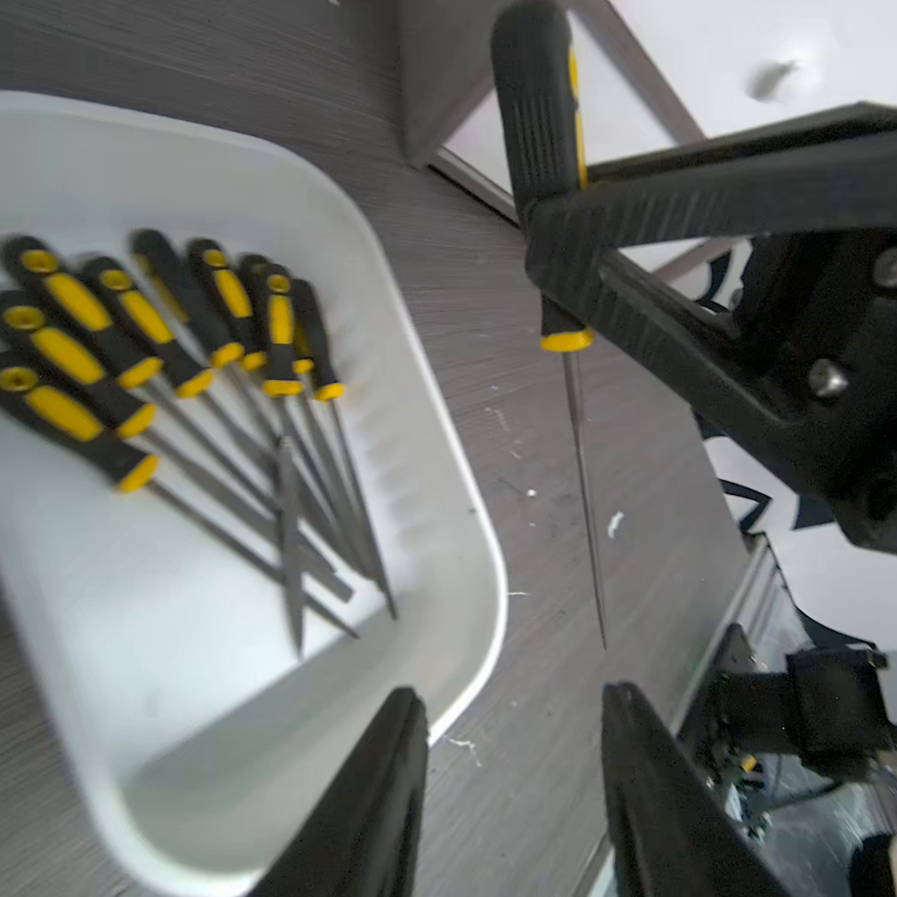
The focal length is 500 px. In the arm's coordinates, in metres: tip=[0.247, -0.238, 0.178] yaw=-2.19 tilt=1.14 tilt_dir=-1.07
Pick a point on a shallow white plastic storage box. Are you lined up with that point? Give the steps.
Shallow white plastic storage box: at (205, 730)
Going straight down, the gripper lands at: (223, 716)
Error right in the picture ≈ -0.005 m
Error up in the picture ≈ -0.005 m
Picture right, in the arm's axes = (cos(yaw), sin(yaw)) = (cos(-2.19), sin(-2.19)) = (-0.580, -0.814)
Picture up, in the arm's axes = (-sin(yaw), cos(yaw)) = (0.814, -0.580)
Move = error right * picture right + error up * picture up = -0.005 * (-0.580, -0.814) + (-0.005) * (0.814, -0.580) = (-0.001, 0.007) m
Goal = tip + move = (0.247, -0.238) + (-0.001, 0.007) = (0.246, -0.231) m
Length of the move = sqrt((-0.001)^2 + 0.007^2) = 0.007 m
Lined up (within 0.02 m)? 0.007 < 0.02, so yes
